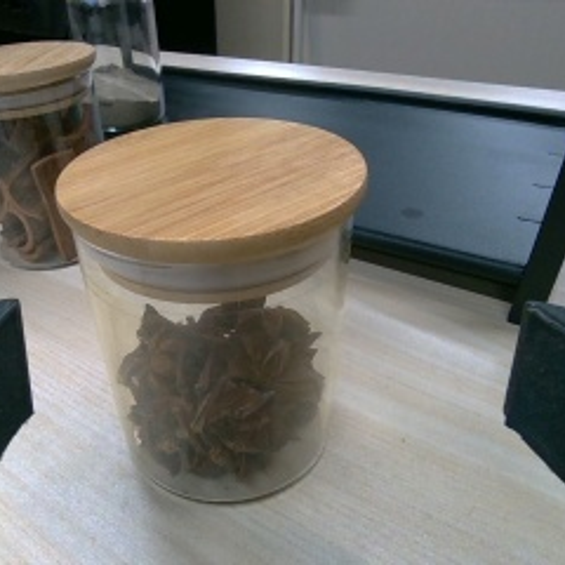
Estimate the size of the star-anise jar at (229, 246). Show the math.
True size ≈ 10.2 cm
Endpoints: (193, 120), (297, 480)
Size in the image = √((297 - 193)² + (480 - 120)²) = 375 px
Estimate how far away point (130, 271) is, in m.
0.10
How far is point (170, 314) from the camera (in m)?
0.10
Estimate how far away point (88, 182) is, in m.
0.11
